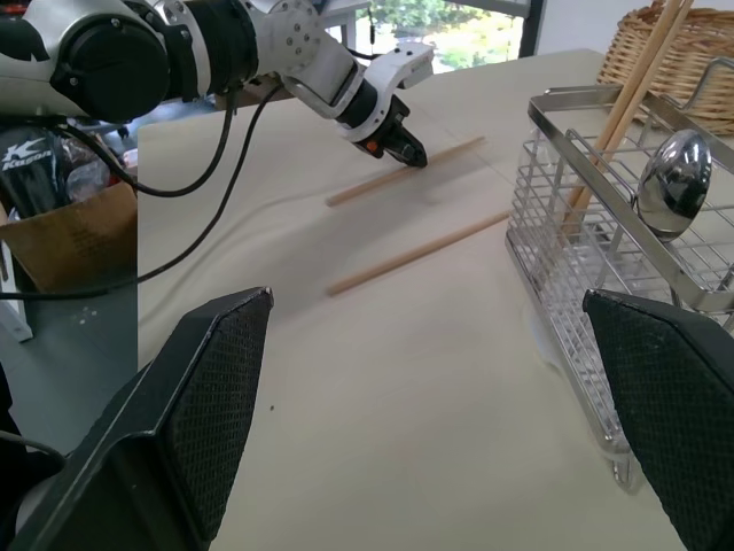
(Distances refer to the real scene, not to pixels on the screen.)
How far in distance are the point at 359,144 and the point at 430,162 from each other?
98 mm

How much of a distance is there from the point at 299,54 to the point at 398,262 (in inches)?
7.35

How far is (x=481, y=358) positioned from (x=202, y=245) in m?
0.27

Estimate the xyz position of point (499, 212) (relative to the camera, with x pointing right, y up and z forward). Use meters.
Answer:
(0.136, 0.061, 0.448)

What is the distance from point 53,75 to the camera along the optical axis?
0.24 m

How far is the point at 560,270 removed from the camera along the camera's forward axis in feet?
1.05

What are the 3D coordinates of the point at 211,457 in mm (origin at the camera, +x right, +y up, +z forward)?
(-22, -27, 67)

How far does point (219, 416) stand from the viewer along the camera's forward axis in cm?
7.1

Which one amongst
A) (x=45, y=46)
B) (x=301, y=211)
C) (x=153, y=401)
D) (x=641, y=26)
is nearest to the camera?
(x=153, y=401)

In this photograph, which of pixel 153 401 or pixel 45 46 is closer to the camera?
pixel 153 401

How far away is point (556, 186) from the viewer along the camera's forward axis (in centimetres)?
29.6

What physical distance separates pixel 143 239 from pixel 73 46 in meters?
0.22

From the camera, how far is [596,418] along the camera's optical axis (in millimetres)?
275

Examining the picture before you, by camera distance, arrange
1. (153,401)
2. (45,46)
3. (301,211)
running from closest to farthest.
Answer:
(153,401) → (45,46) → (301,211)

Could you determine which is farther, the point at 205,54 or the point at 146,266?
the point at 146,266

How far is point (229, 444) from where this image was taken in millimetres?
74

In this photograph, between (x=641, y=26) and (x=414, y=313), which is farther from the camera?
(x=641, y=26)

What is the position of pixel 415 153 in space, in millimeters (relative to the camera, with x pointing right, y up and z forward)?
(59, 132, 496)

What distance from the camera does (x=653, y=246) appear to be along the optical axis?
0.665 feet

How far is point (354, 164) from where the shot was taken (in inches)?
20.58

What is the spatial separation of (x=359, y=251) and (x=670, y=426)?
1.124ft

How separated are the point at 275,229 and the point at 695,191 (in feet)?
1.09

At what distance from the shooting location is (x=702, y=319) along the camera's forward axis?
2.89 inches
